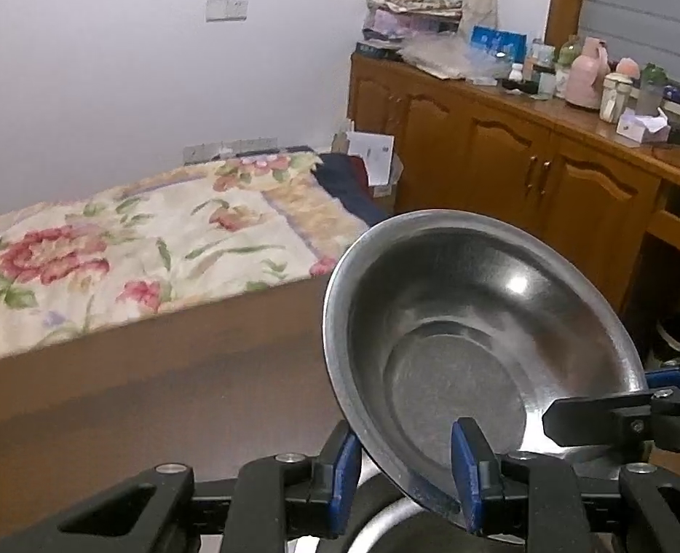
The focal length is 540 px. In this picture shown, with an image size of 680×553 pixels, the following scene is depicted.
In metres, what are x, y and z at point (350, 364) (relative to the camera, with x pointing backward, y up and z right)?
(-0.166, -0.027, 0.003)

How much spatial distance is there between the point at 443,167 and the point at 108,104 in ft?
4.25

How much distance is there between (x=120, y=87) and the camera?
74.17 inches

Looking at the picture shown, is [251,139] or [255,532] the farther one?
[251,139]

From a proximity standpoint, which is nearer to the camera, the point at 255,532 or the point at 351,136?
the point at 255,532

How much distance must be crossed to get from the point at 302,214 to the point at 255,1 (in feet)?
3.98

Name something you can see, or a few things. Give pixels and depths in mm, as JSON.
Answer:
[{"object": "floral cover", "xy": [44, 267], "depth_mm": 1009}, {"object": "steel bowl", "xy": [478, 340], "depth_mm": 218}]

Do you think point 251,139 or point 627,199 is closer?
point 627,199

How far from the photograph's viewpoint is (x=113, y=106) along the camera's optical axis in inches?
75.15

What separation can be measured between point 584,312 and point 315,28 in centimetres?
222.1

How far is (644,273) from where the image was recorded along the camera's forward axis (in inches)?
50.53

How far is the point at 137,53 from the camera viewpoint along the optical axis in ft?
6.09

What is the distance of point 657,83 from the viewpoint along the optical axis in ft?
4.50

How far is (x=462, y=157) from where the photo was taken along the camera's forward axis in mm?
1780

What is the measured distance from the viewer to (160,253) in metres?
1.09

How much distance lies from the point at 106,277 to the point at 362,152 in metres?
1.42

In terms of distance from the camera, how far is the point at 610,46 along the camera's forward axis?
1.65m

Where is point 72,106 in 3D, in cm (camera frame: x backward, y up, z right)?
(-181.9, 64.8, -103.3)
